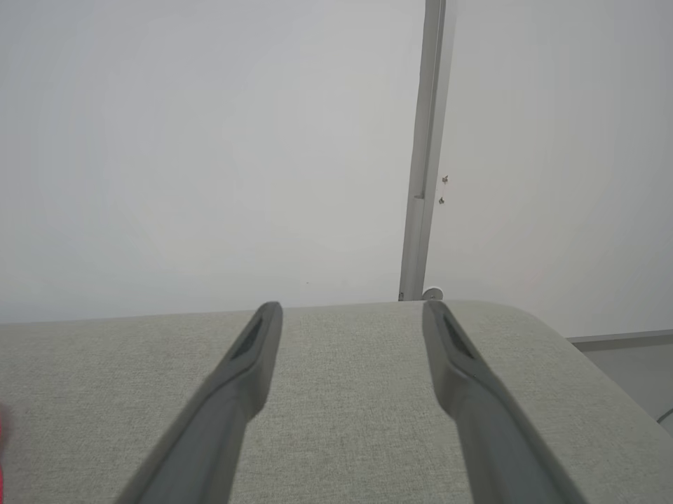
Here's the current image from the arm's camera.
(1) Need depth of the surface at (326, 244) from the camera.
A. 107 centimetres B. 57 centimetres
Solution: B
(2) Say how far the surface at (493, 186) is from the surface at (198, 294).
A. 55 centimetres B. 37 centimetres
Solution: A
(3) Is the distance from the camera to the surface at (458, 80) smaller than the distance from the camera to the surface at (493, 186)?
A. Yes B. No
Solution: A
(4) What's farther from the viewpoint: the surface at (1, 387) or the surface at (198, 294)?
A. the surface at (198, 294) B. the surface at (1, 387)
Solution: A
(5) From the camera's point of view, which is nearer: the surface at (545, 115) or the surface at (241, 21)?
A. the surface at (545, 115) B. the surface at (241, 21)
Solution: B
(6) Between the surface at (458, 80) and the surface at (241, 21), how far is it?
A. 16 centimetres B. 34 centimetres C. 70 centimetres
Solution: B
